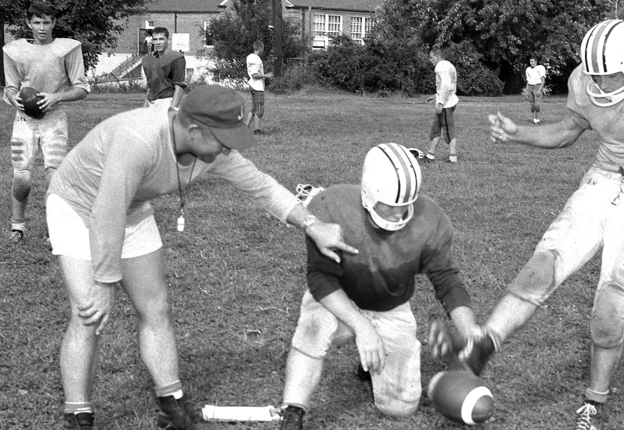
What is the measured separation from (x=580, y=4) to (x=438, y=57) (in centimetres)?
2962

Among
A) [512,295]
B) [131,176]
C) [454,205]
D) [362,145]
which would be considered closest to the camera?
[131,176]

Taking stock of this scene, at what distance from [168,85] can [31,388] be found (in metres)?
7.71

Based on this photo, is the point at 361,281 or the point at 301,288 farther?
the point at 301,288

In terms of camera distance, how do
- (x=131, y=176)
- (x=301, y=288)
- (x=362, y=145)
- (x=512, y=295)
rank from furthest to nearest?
(x=362, y=145) > (x=301, y=288) > (x=512, y=295) > (x=131, y=176)

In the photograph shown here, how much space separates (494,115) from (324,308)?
1842mm

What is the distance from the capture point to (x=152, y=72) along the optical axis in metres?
13.1

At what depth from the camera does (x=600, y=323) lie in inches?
204

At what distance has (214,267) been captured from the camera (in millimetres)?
8680

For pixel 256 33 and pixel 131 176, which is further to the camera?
pixel 256 33

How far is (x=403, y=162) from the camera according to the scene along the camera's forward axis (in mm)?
4676

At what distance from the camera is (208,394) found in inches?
225

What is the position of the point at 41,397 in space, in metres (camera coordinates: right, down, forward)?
(-1.62, 1.09, 5.59)

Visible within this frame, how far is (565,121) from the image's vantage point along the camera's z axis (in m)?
5.78

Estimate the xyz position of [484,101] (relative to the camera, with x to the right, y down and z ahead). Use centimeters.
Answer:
(712, -469, 3863)

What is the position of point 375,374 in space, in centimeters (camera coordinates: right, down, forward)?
(36, 91, 533)

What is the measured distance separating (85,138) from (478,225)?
271 inches

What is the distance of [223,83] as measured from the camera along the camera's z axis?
148ft

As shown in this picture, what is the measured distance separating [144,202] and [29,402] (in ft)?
5.04

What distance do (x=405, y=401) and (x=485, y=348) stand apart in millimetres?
691

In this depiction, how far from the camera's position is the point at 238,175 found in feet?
16.2

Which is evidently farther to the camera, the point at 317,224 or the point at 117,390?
the point at 117,390

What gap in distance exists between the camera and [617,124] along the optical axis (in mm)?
5375
